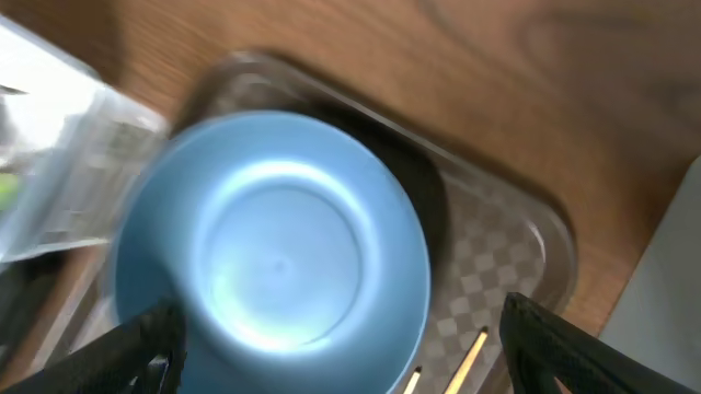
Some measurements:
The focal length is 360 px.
> Quick one: lateral offset from the jaws to the big blue bowl located at (274,252)?
Close to 54 mm left.
> How far does the hand need to go straight ahead to be even with the big blue bowl located at (274,252)?
About 148 mm along the axis.
